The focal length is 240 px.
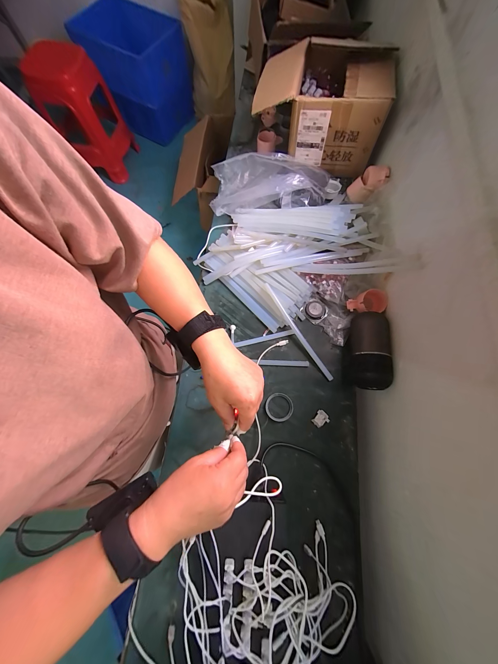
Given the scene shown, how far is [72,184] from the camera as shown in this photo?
7.93 inches

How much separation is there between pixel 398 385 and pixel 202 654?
513 millimetres

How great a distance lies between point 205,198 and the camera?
1.076 m

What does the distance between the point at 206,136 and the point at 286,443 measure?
1.535m

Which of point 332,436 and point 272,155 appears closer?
point 332,436

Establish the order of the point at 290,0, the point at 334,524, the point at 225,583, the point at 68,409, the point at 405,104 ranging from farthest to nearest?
the point at 290,0
the point at 405,104
the point at 334,524
the point at 225,583
the point at 68,409

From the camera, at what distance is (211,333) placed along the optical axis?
0.299m

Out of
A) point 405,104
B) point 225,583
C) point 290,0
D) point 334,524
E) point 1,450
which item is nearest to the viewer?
point 1,450

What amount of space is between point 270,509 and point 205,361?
30.3 centimetres

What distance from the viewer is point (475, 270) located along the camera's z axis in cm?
33.2

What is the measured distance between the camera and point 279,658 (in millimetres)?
323

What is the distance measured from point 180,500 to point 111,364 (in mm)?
153

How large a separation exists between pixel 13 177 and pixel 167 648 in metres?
0.651

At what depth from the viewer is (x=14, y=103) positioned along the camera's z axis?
0.162 meters

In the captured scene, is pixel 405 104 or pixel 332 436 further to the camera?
pixel 405 104

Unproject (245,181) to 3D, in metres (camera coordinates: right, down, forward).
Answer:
(-0.012, -0.462, 0.726)

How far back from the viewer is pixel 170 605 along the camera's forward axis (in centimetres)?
41.7

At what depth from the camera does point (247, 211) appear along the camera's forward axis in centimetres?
65.6

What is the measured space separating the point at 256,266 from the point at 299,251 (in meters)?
0.114

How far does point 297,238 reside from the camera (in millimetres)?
596

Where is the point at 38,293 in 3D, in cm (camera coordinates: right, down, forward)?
(-14.9, -2.7, 16.8)

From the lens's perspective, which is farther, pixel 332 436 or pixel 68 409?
pixel 332 436

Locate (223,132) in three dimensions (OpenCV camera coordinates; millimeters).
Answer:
(-127, -992, 1179)
